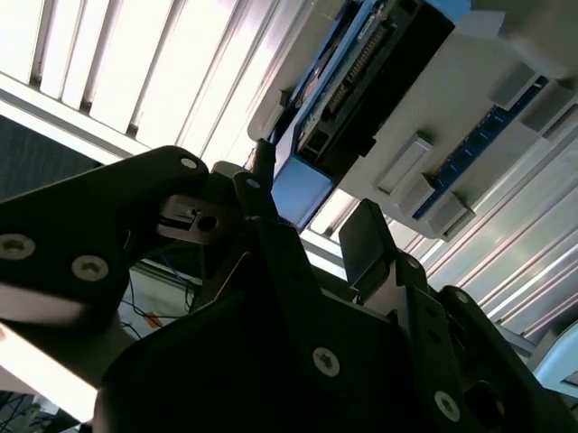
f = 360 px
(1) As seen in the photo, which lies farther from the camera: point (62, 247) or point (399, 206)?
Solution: Point (399, 206)
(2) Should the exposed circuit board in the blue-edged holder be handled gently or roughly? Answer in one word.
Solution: Gently
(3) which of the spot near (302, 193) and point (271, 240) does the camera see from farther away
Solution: The spot near (302, 193)
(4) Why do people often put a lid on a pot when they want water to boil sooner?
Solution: The lid traps heat and steam, so the water warms up faster.
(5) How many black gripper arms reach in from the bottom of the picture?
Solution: There are two black gripper arms.
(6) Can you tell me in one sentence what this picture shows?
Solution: A black robotic gripper is close to a blue and black part with exposed electronics, beside a grey fixture-like piece on a ridged pale metal surface.
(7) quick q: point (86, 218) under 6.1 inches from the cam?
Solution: Yes
